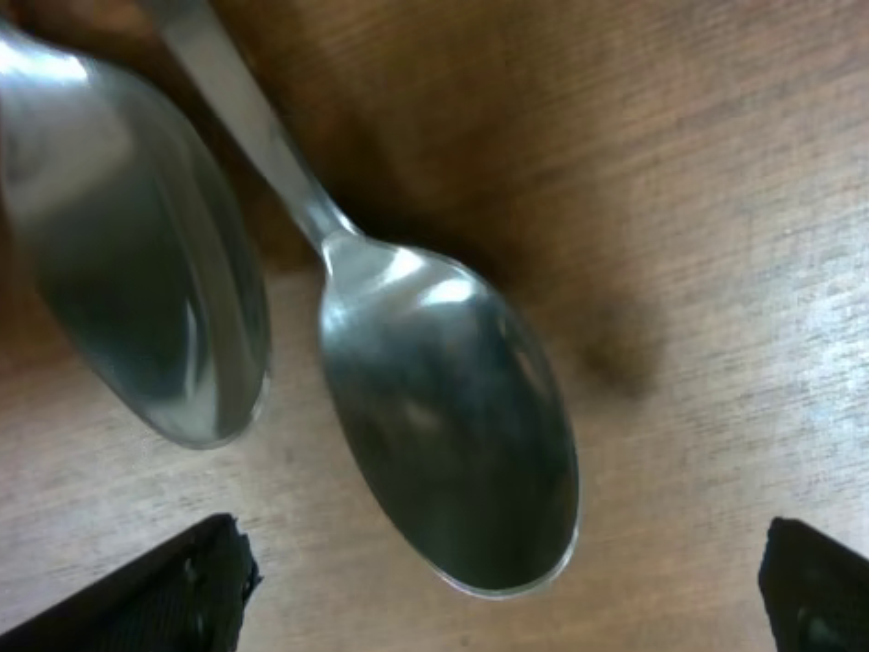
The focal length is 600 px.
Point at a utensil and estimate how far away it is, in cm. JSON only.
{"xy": [157, 287], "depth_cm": 9.1}
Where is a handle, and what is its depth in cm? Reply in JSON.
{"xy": [197, 39], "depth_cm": 9.2}
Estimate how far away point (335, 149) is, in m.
0.10
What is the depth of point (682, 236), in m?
0.10
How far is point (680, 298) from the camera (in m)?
0.11
